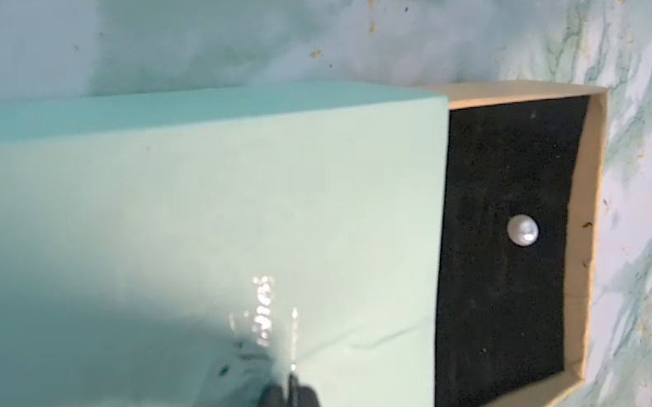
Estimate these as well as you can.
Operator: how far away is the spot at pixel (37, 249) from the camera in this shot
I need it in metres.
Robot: 0.07
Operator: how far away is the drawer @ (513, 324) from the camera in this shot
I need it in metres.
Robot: 0.18
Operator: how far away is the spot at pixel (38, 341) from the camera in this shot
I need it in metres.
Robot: 0.07
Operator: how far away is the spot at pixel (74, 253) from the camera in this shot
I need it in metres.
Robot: 0.07
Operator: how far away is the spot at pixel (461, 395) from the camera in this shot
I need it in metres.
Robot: 0.17
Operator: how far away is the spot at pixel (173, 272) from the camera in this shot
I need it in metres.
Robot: 0.08
